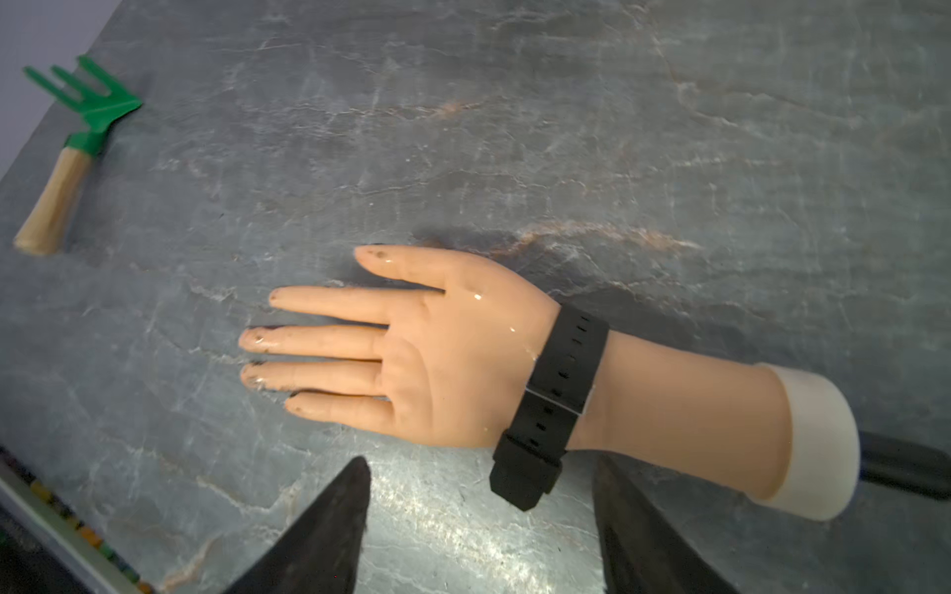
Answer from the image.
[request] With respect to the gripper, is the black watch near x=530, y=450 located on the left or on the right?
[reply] right
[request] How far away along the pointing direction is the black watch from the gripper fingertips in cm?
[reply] 2.5 centimetres
